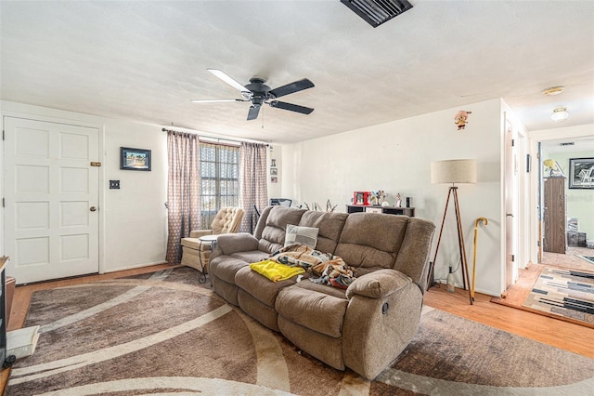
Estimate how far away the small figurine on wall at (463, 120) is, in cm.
349.8
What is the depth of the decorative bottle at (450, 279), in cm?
357.0
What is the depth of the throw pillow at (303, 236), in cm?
303.7
